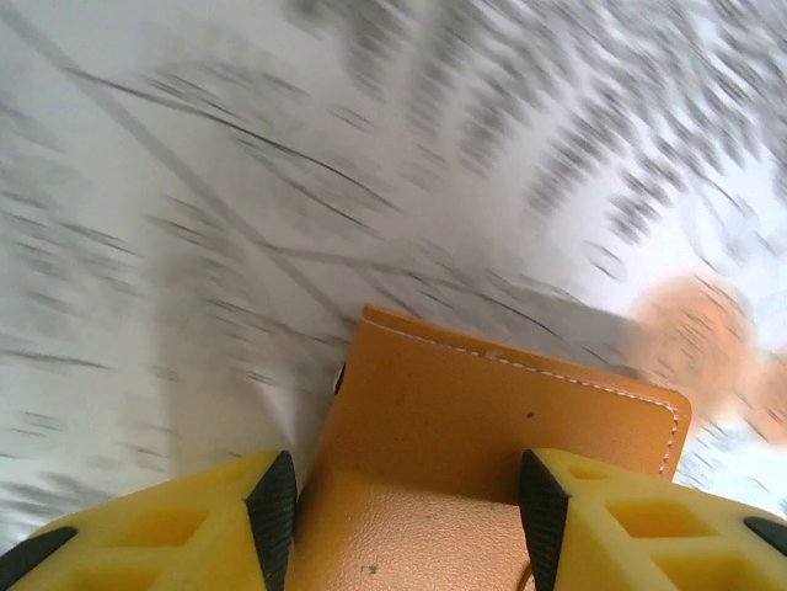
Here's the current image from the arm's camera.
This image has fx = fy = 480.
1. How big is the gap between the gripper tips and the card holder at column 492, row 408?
approximately 0.021 meters
